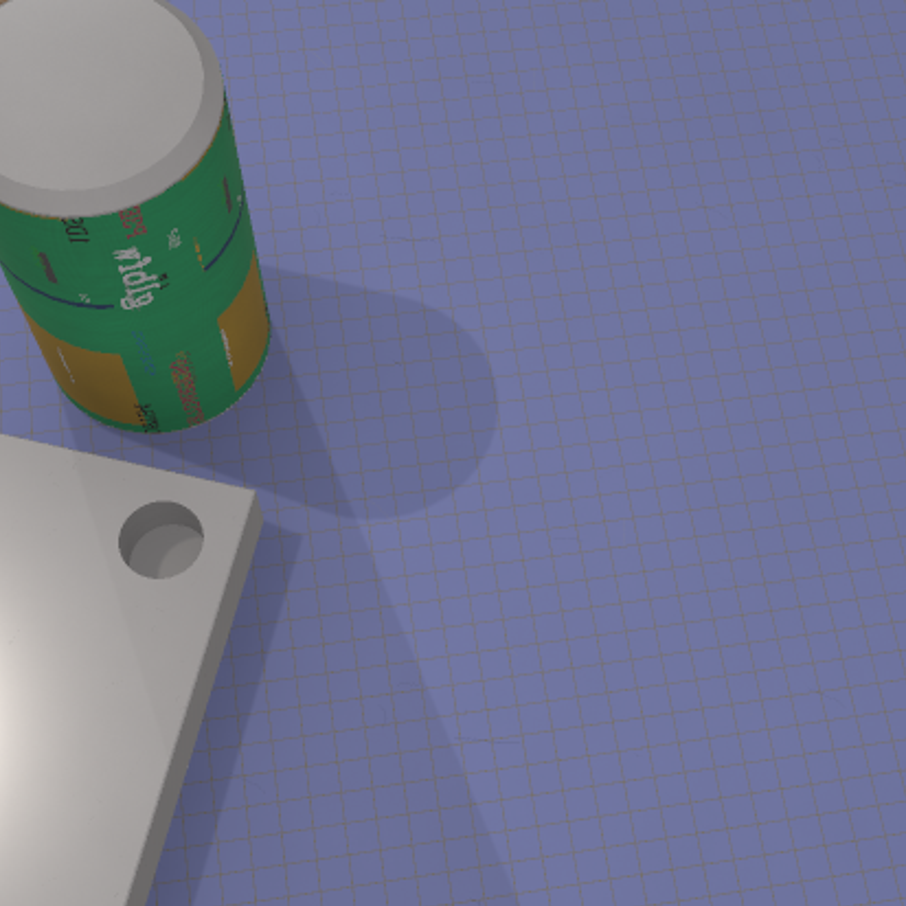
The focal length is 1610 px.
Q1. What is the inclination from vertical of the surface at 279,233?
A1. Approximately 90 deg.

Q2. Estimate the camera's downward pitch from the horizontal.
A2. Approximately 65 deg.

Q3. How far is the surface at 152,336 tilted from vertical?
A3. Approximately 0 deg.

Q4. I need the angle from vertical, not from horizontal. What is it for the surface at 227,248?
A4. Approximately 0 deg.

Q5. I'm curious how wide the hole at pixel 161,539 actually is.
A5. Approximately 2.3 cm.

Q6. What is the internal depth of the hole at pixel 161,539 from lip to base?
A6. Approximately 1.7 cm.

